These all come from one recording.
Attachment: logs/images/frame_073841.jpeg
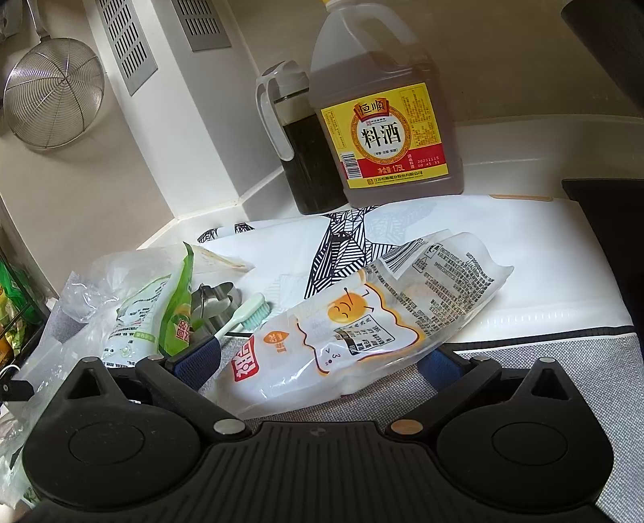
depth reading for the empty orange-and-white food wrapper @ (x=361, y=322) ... 13.5cm.
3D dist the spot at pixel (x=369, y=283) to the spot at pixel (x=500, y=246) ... 9.7cm.
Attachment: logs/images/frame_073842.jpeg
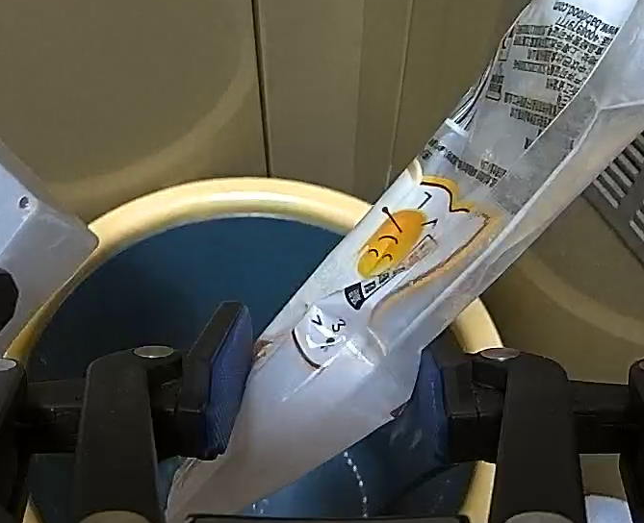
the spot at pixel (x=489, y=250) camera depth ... 12.7cm.
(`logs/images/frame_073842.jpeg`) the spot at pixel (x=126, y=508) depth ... 6.5cm.
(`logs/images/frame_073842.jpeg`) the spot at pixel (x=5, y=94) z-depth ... 32.7cm.
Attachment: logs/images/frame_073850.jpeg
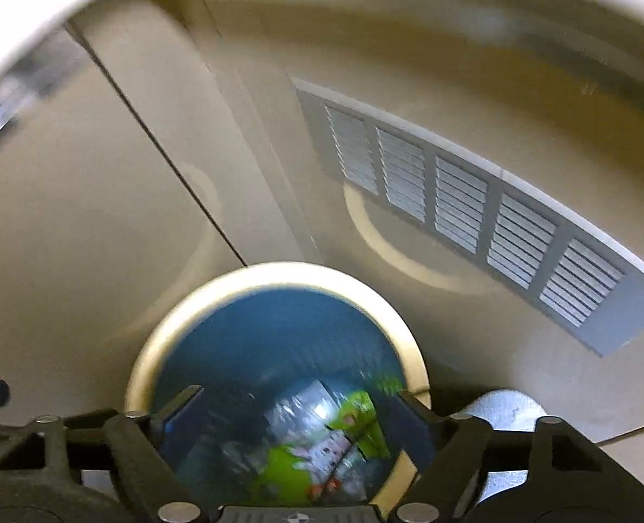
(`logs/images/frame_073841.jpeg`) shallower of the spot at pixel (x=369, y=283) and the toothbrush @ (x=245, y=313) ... The spot at pixel (x=369, y=283).
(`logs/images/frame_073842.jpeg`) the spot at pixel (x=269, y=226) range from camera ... 45.2cm.
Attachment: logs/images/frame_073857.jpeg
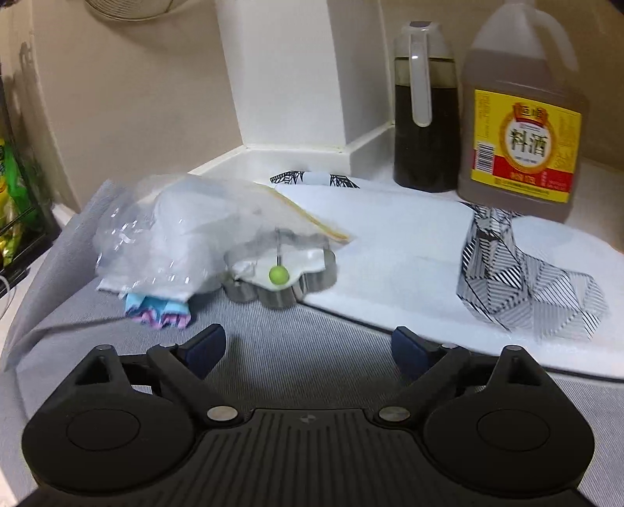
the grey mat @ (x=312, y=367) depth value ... 14.9cm.
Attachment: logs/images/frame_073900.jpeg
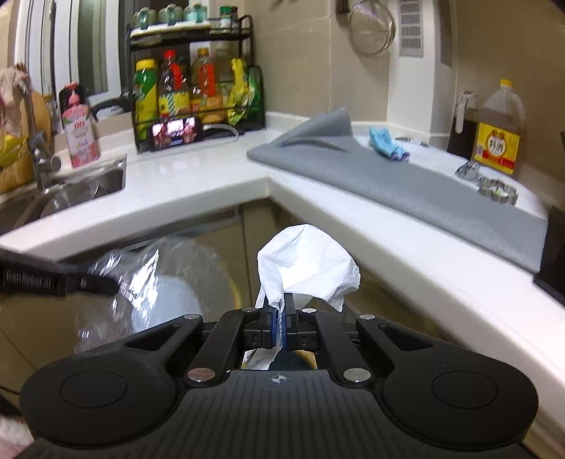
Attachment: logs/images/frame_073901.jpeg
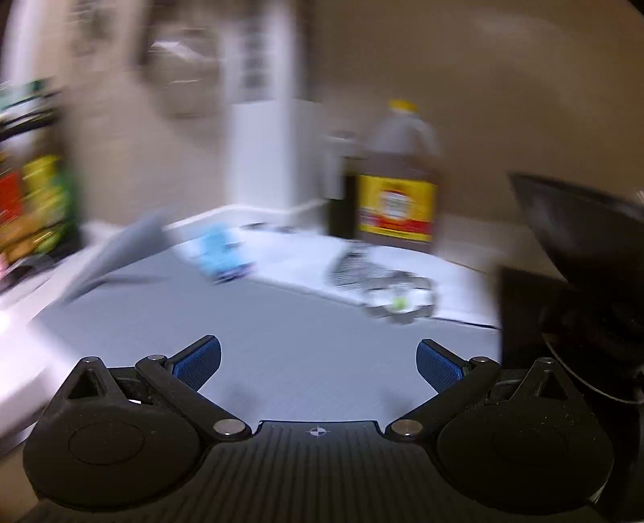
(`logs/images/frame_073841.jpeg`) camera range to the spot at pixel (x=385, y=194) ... 31.1cm.
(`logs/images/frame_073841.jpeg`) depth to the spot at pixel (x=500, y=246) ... 17.2cm.
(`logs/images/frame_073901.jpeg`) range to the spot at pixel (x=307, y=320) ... 30.9cm.
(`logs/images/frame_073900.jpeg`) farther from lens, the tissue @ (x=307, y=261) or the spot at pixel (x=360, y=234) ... The spot at pixel (x=360, y=234).
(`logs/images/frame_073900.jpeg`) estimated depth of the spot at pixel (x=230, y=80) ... 82.5cm.
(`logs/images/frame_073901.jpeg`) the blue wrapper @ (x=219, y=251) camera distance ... 42.3cm.
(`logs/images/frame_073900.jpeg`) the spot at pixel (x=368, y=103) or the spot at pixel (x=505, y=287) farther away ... The spot at pixel (x=368, y=103).
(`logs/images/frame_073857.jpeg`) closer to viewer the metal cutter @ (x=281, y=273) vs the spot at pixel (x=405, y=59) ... The metal cutter @ (x=281, y=273).
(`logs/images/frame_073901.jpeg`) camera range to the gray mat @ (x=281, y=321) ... 30.9cm.
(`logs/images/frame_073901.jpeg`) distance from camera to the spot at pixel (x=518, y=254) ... 47.3cm.
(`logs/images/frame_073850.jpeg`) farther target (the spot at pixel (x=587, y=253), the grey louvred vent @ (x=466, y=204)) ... The grey louvred vent @ (x=466, y=204).
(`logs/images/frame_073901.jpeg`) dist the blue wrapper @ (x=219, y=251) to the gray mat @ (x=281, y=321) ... 17.7cm.
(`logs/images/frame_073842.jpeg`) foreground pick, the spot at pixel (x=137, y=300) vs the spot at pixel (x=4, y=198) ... The spot at pixel (x=4, y=198).
